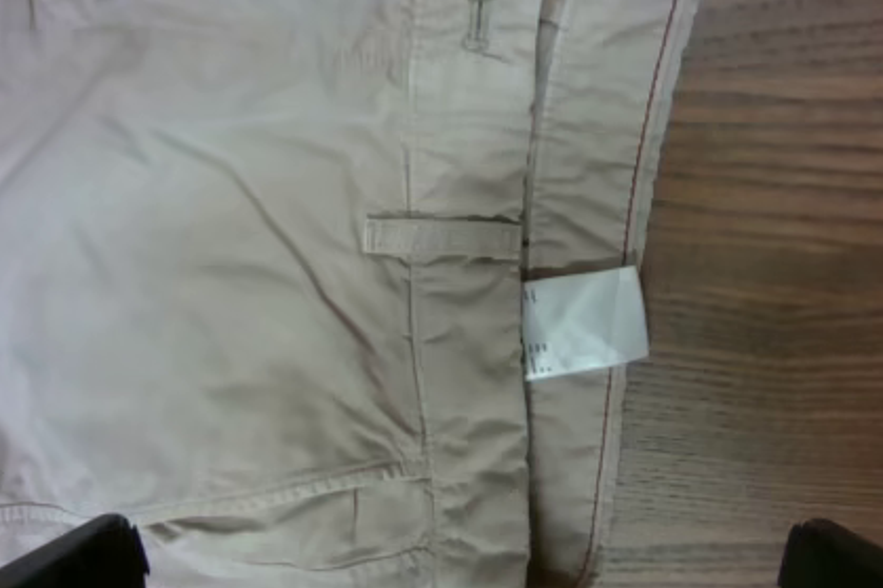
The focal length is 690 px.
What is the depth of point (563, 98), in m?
0.227
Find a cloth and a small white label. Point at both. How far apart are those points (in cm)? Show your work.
Cloth: at (188, 192), depth ≈ 26.7 cm
Small white label: at (582, 308), depth ≈ 24.3 cm
Offset in the image plane ≈ 15.6 cm
Depth offset = 26.7 − 24.3 = 2.4 cm
Distance = √(offset in the image plane² + depth offset²) = √(15.6² + 2.4²) = 15.8 cm
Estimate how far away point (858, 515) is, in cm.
24.8
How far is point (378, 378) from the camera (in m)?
0.271
